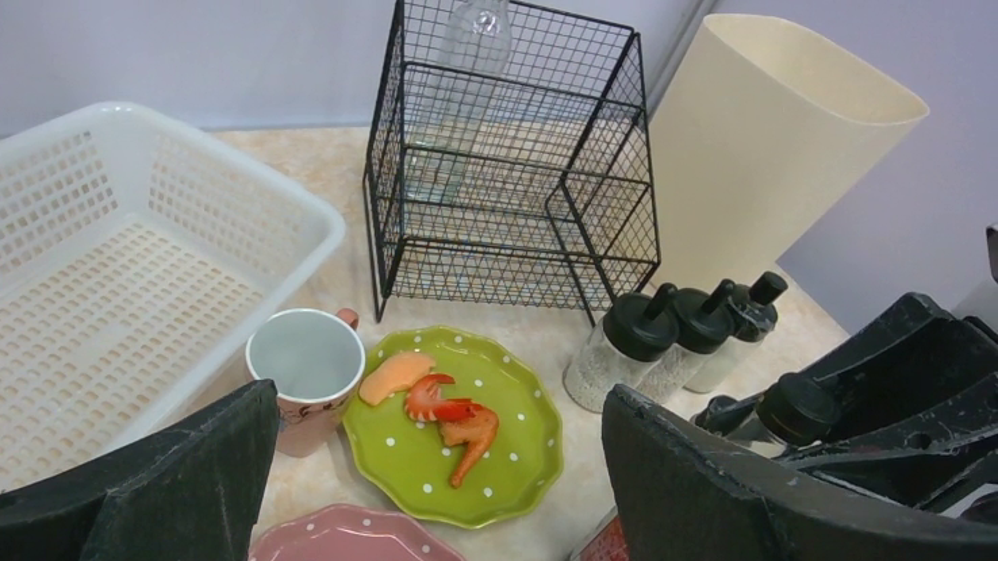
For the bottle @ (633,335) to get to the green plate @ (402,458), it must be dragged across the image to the left.
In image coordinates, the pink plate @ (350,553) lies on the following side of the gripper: left.
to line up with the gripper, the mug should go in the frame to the right.
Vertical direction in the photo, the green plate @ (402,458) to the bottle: up.
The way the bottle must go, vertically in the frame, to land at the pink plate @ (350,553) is down.
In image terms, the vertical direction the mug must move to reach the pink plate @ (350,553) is down.
